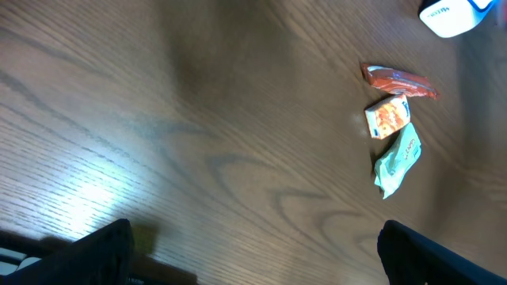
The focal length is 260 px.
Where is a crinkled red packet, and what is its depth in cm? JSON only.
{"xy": [391, 80], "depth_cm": 41.2}
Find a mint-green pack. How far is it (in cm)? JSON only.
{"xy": [400, 157], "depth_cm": 45.3}
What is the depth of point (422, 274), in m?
0.073
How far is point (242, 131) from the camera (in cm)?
36.3
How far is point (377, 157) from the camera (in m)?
0.460
